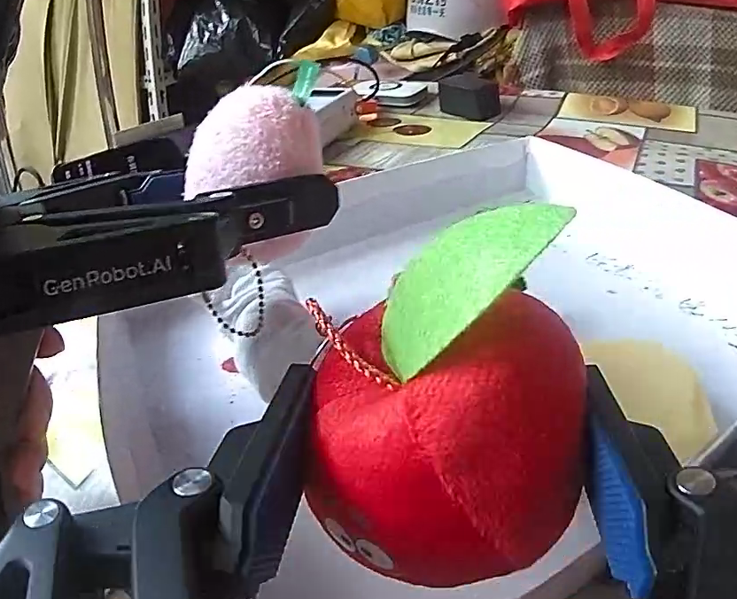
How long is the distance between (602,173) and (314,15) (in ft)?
2.71

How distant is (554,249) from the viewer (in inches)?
12.32

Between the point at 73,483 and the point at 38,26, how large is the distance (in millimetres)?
1537

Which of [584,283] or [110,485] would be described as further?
[584,283]

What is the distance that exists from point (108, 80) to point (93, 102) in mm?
429

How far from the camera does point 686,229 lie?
0.27m

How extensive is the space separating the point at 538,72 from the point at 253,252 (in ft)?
2.27

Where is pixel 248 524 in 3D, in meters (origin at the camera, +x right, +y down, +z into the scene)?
(-0.019, 0.035, 0.078)

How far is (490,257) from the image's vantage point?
94 mm

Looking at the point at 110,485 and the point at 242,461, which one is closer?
the point at 242,461

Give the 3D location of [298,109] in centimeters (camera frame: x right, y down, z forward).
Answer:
(-2.8, -7.2, 20.0)

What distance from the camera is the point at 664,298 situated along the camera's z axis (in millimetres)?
259

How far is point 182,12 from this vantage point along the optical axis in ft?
3.33

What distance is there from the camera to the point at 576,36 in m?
0.67

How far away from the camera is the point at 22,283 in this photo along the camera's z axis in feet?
0.36

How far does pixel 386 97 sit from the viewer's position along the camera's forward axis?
62.3cm

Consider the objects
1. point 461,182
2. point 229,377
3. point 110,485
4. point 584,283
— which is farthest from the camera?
point 461,182

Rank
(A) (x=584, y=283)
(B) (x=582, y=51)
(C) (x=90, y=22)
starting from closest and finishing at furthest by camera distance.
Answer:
(A) (x=584, y=283) → (B) (x=582, y=51) → (C) (x=90, y=22)

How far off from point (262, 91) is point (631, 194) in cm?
23.3

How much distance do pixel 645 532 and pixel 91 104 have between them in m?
1.47

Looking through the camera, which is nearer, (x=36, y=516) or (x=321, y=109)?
(x=36, y=516)

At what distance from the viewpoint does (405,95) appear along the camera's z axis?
61.3cm

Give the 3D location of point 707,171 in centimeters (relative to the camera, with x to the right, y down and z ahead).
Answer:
(28.6, -10.4, 39.0)
